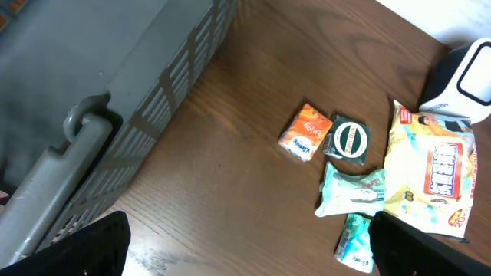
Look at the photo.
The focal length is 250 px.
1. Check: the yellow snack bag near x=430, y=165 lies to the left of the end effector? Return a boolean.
false
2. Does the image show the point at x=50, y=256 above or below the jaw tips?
below
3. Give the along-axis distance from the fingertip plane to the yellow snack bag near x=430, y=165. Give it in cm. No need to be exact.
25
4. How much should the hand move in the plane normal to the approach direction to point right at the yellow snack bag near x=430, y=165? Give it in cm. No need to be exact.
28 right, then 13 down
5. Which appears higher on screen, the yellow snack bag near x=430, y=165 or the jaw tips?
the yellow snack bag near x=430, y=165
